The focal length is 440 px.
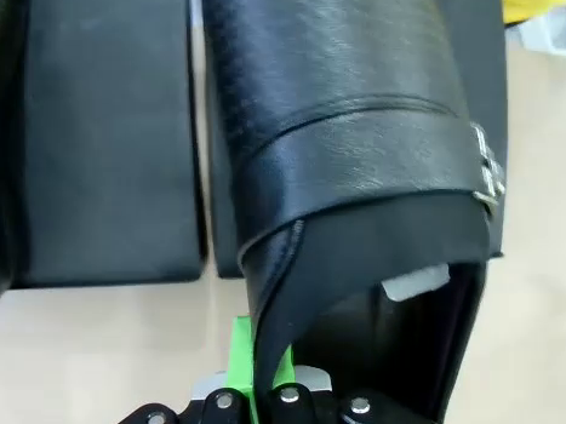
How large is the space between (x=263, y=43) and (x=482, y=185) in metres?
0.068

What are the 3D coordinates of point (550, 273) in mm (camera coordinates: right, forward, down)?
(270, 384, 59)

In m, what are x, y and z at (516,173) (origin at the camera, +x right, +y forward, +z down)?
(0.227, 0.386, -0.038)

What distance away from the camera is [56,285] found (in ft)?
0.905

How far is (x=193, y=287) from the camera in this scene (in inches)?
13.52

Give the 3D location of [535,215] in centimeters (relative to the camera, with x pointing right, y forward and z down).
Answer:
(24.8, 38.5, 0.2)

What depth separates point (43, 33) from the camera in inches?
9.54

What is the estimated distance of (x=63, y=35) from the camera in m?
0.245

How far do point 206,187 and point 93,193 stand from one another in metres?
0.075

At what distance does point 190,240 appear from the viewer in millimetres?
281

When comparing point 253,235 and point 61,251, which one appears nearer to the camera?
point 253,235

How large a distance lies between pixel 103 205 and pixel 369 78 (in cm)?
21.8

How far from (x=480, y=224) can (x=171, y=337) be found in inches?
11.46

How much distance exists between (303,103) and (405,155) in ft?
0.090

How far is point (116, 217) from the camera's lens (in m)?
0.273

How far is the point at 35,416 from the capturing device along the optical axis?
31.8cm

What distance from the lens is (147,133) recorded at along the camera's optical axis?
26.6 centimetres

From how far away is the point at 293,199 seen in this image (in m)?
0.100

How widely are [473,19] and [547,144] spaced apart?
18.9 centimetres

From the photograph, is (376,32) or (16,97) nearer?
(376,32)

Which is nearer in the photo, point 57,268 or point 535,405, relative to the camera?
point 57,268

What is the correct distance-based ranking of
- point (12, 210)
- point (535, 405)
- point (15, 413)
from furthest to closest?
1. point (535, 405)
2. point (15, 413)
3. point (12, 210)

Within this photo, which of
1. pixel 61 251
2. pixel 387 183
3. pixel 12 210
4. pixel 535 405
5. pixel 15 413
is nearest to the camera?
pixel 387 183
